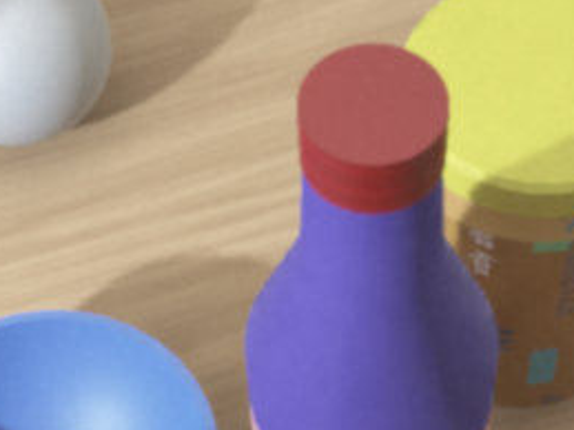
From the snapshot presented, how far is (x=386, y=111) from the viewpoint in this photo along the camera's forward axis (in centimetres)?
36.1

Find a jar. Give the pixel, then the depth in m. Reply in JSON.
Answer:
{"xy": [557, 169], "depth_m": 0.488}

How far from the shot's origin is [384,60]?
0.37 m

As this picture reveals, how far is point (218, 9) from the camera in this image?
0.68 metres

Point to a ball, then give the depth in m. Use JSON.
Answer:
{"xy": [14, 47], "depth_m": 0.596}

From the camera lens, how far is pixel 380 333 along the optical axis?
40.2 cm

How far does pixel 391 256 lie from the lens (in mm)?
382

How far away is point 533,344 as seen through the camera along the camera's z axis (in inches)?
21.44

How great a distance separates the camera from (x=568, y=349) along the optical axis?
1.805ft

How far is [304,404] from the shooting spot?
1.381 feet
